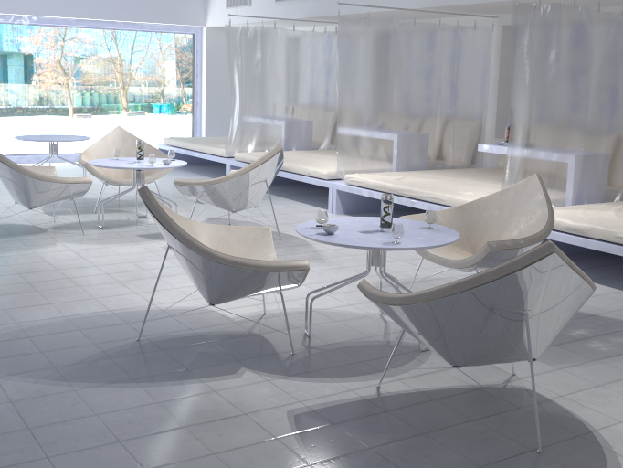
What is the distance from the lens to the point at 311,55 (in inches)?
390

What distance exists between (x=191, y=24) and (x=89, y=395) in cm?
948

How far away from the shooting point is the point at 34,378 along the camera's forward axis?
3.44 meters

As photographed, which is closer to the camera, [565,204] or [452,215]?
[452,215]

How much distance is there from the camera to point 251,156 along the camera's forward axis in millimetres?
9059

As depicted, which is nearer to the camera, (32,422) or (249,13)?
(32,422)

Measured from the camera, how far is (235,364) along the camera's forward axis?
3.68 meters

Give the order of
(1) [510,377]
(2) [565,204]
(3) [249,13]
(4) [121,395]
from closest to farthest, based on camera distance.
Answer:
(4) [121,395] < (1) [510,377] < (2) [565,204] < (3) [249,13]

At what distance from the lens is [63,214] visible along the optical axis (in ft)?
24.0

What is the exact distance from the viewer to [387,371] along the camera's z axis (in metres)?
3.65

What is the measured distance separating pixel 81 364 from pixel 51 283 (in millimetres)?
1468

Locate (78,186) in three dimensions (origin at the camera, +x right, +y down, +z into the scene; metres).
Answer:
(-1.81, -0.37, 6.27)

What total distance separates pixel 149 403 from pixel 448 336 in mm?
1202

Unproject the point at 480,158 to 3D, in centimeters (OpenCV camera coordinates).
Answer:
(182, -81, 870)

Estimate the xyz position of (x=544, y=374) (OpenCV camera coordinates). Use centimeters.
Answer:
(105, 63, 368)

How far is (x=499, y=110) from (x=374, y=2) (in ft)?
5.77

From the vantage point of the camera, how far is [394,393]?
3.41 metres

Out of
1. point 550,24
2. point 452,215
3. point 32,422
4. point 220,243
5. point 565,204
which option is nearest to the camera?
point 32,422

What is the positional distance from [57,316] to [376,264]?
67.4 inches

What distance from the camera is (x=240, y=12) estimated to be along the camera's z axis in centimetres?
1112

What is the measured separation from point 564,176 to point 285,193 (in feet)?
11.8

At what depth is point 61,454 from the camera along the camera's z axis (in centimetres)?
278

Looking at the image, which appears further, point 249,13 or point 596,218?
point 249,13
